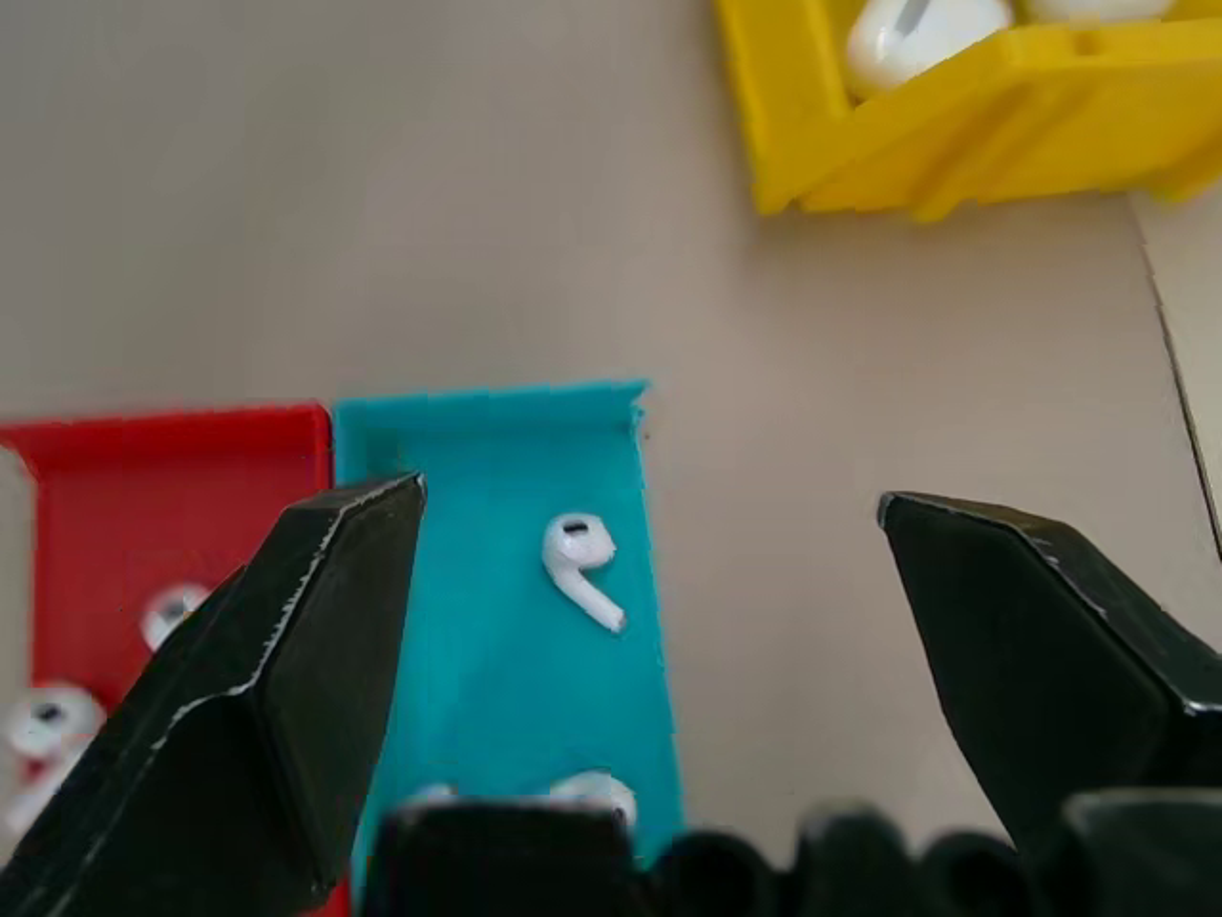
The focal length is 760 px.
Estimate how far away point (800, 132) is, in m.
0.193
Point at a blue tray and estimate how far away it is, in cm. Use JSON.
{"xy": [506, 667], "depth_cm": 18.0}
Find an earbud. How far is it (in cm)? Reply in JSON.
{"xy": [579, 543], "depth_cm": 18.1}
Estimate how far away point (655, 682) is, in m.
0.181
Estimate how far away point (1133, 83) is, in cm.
16.3
